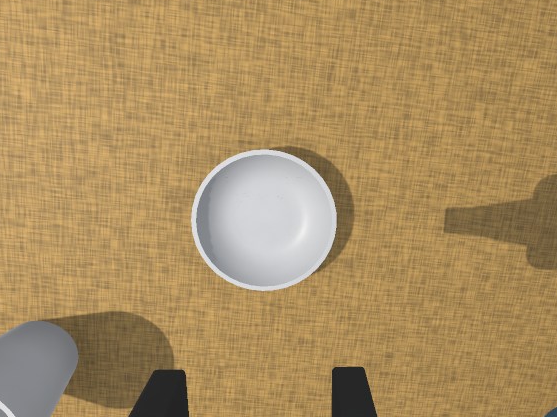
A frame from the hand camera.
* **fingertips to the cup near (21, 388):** 7.7 inches
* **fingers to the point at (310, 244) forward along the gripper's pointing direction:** 7.4 inches
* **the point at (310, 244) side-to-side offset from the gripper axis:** Right: 0.7 inches
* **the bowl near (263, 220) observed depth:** 11.7 inches
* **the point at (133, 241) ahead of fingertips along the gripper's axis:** 7.5 inches
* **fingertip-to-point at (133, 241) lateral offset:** Left: 3.9 inches
